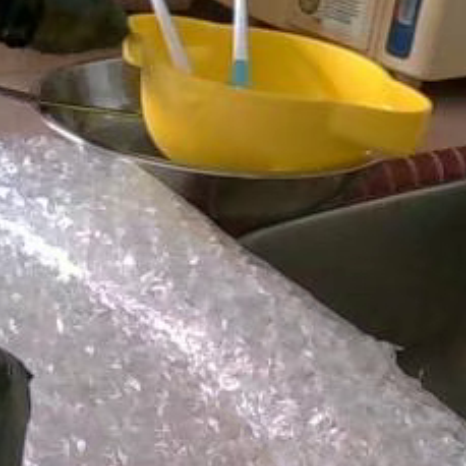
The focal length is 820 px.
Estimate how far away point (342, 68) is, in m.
0.380
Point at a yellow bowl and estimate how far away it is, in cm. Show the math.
Location: (322, 108)
Edges: (141, 85), (423, 126)
Apparent size = √((423 - 141)² + (126 - 85)²) = 285 px
Physical size ≈ 11.5 cm
Distance = focal length · physical size / apparent size = 820 · 11.5 / 285 = 33.1 cm
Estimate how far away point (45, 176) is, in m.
0.297
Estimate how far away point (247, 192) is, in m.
0.336
